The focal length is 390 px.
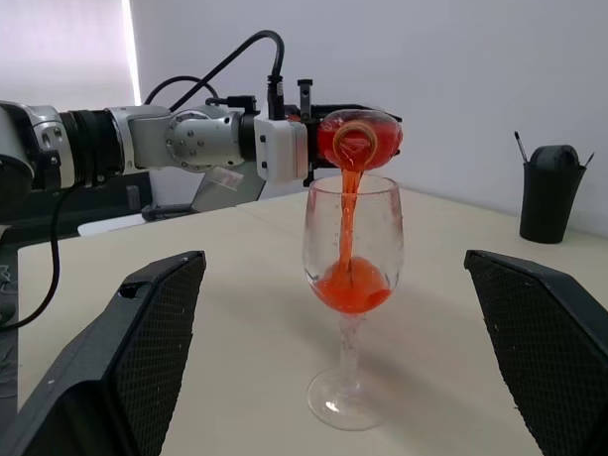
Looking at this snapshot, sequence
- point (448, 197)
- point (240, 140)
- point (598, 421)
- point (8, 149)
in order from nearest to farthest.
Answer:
point (598, 421), point (8, 149), point (240, 140), point (448, 197)

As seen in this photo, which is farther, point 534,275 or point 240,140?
point 240,140

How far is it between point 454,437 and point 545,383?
0.221 m

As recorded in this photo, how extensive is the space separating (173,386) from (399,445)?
224 millimetres

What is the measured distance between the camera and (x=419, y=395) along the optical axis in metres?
0.293

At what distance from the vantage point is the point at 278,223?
67.9 centimetres

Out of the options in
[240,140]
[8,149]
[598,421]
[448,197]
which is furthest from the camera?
[448,197]

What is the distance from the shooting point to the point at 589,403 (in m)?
0.064

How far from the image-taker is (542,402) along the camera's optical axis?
0.075 metres

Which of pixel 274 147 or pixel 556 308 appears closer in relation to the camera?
pixel 556 308

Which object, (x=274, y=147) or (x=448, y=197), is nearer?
(x=274, y=147)

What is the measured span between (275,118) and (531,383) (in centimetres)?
23.2

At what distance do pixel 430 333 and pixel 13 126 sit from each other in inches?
14.68

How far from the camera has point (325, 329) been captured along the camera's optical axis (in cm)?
37.6

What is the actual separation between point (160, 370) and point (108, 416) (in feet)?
0.045

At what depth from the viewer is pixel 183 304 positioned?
87 millimetres

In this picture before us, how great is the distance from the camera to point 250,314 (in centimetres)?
40.0

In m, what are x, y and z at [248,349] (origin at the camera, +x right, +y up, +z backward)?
(-0.050, -0.108, -0.348)

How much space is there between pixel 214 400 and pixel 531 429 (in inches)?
10.15

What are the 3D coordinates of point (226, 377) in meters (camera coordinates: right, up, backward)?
(-0.062, -0.120, -0.315)

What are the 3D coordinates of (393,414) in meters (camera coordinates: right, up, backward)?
(0.062, -0.131, -0.277)

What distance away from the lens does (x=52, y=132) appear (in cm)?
27.8

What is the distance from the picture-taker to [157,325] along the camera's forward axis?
0.072 metres
